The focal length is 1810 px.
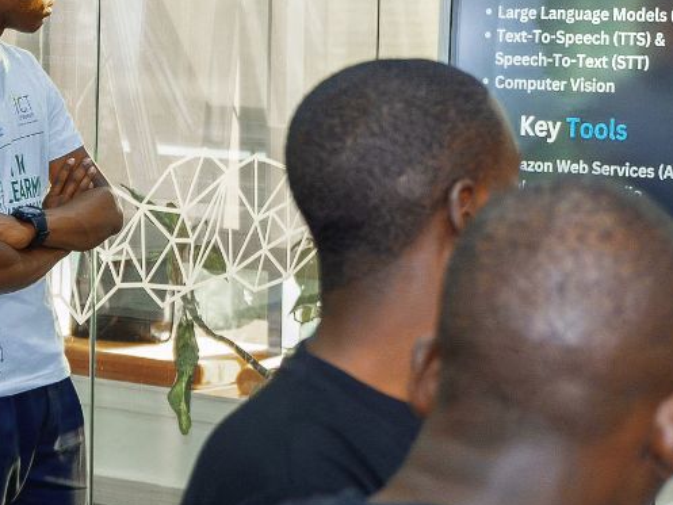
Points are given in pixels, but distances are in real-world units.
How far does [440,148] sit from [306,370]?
21cm

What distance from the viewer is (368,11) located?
4164mm

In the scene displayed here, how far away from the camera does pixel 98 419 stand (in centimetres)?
338

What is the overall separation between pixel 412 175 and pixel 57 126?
5.96 feet

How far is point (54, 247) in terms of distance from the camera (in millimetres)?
2972

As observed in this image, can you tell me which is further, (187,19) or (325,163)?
(187,19)

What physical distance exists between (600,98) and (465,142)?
6.72 feet

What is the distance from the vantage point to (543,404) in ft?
3.08

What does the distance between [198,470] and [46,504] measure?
1.87 metres

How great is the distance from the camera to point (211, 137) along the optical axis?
3735mm

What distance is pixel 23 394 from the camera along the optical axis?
9.85 feet

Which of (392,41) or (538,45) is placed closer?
(538,45)

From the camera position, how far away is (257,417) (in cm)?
129

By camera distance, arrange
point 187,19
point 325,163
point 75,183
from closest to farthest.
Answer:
1. point 325,163
2. point 75,183
3. point 187,19

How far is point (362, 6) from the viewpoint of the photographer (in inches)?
163

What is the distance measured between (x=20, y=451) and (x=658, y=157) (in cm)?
127

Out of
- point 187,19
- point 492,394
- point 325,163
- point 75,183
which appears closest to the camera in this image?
point 492,394

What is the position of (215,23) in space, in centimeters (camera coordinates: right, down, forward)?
(-25, -47, 373)

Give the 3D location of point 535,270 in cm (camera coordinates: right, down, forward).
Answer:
(10, 1, 94)

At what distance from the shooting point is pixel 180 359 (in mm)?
3656

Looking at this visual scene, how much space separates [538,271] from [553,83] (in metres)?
2.55

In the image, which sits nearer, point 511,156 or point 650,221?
point 650,221

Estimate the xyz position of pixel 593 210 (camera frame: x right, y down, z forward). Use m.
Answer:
(0.14, -0.02, 0.96)
